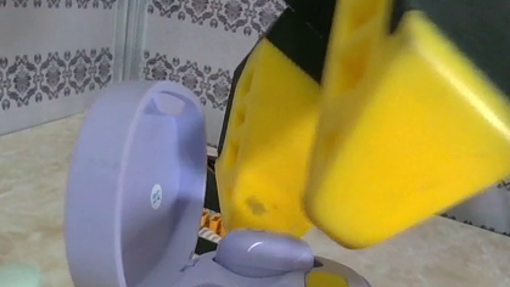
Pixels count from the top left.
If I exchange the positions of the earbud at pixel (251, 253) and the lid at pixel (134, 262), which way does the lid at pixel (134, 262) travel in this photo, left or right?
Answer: right
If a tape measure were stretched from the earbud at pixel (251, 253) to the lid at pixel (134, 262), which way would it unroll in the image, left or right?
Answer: left
